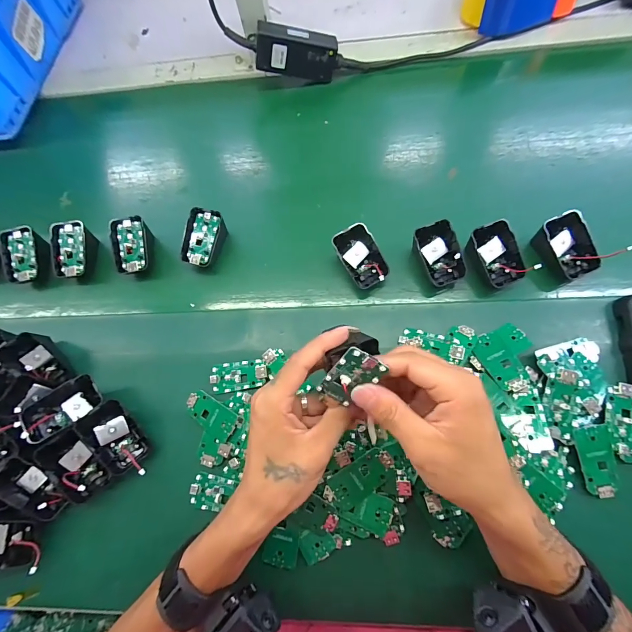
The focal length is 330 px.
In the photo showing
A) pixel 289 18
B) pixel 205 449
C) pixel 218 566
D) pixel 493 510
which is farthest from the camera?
pixel 289 18

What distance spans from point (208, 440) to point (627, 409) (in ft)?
1.359

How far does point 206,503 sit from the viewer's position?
0.329 metres

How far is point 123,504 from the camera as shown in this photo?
341 mm

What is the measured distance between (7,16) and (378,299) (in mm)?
721

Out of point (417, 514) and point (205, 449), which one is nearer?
point (417, 514)

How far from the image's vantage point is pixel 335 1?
58.3 centimetres

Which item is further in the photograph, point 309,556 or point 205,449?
point 205,449

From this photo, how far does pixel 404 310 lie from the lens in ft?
1.214

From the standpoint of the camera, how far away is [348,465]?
0.312m

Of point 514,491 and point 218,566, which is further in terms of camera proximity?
point 218,566

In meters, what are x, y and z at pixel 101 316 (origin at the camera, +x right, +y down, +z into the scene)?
(-0.273, 0.000, 0.421)

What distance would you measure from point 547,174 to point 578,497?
381 mm

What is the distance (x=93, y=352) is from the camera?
39.2 cm

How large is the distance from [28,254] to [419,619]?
0.600 m

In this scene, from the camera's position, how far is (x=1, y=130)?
1.704 ft

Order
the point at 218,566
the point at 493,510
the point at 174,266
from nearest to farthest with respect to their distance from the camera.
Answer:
the point at 493,510
the point at 218,566
the point at 174,266

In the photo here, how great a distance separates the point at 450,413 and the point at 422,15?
643 millimetres

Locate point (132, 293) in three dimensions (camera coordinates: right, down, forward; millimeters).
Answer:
(-240, -30, 434)

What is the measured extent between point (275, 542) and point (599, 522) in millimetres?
295

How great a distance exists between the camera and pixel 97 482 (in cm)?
34.4

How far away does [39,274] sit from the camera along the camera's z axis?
43.3cm

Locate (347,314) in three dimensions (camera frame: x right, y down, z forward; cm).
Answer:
(3.5, -0.1, 36.9)
